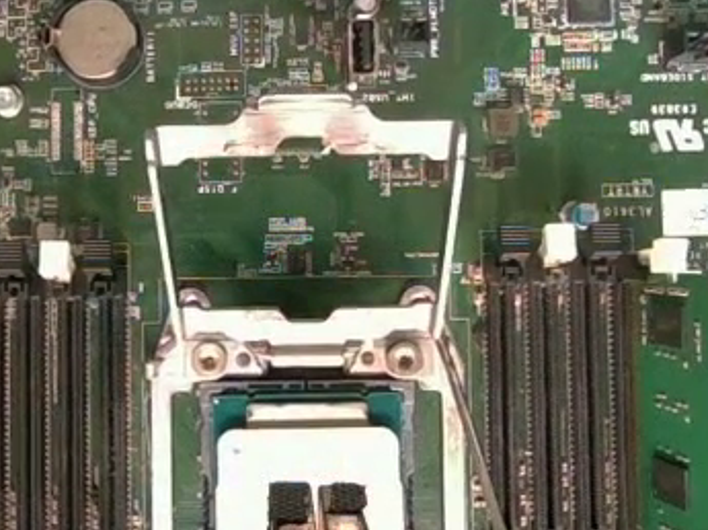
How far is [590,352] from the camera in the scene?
20.2 cm

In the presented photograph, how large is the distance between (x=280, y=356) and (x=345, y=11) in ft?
0.28

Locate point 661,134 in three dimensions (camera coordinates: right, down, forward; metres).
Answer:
(0.075, -0.032, 0.207)

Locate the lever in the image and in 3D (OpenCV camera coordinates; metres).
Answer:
(468, 438), at (0.027, 0.041, 0.203)

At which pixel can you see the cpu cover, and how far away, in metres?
(308, 134), 0.189 metres

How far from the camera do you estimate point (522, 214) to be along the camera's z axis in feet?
0.67

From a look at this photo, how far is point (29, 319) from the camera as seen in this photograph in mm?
192

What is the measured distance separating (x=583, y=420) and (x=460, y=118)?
78 mm

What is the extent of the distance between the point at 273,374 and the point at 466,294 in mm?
51

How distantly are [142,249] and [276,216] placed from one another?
1.34 inches

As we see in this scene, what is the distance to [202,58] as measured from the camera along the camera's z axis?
198 millimetres

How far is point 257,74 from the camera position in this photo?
199 mm

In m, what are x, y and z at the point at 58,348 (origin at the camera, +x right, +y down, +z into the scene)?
(-0.072, 0.020, 0.195)

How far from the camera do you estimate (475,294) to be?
8.02 inches

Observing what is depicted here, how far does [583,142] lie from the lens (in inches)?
8.09

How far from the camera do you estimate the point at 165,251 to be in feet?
0.62
